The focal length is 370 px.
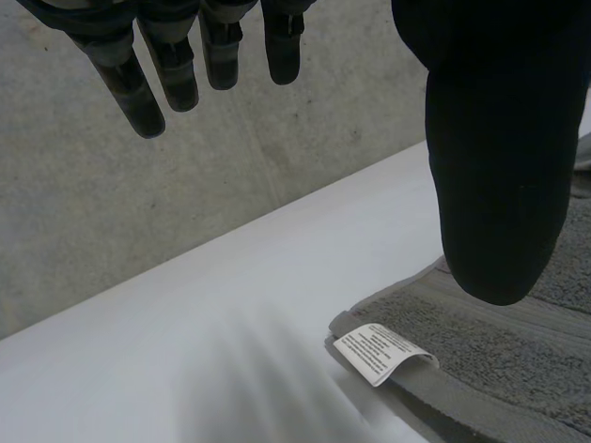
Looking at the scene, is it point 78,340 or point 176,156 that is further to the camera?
point 176,156

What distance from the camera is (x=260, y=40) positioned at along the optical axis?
2.159ft

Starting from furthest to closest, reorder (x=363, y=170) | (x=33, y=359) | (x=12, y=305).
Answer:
(x=363, y=170), (x=12, y=305), (x=33, y=359)

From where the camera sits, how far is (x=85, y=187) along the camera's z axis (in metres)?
0.592

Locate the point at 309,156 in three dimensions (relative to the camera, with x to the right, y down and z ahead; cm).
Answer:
(2.8, -12.9, 73.2)

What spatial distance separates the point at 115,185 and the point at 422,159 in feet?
1.844

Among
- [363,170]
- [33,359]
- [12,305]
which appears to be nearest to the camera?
[33,359]

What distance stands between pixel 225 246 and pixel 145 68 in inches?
12.43

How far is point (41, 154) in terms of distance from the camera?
0.562 metres

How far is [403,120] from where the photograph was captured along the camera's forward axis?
2.638ft

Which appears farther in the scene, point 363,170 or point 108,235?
point 363,170

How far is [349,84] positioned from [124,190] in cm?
47.0

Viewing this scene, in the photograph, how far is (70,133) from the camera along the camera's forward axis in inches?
22.55

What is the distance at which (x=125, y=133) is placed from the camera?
1.975ft

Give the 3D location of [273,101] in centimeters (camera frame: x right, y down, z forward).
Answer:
(-4.0, -22.3, 68.7)

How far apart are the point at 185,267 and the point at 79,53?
1.193 feet

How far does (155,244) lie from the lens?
2.118 feet

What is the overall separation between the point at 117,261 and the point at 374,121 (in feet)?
1.855

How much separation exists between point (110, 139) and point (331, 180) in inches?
16.10

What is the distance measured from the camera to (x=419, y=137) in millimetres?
828

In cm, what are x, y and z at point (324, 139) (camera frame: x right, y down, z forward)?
(5.8, -16.4, 73.9)

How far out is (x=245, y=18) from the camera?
64.3 cm
